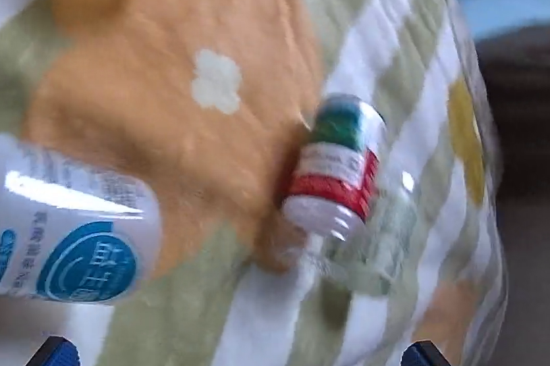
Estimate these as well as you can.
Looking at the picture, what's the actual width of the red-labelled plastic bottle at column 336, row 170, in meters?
around 0.059 meters

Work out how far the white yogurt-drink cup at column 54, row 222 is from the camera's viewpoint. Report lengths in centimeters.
around 12.3 centimeters

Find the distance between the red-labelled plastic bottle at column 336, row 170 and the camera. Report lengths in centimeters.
around 26.4 centimeters

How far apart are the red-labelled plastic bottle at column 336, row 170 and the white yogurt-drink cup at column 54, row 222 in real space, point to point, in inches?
around 7.6 inches

